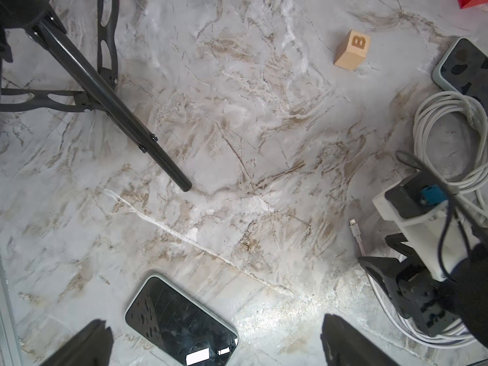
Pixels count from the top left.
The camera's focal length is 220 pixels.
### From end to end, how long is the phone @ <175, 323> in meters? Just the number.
0.148

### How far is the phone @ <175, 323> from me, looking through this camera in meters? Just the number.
0.292

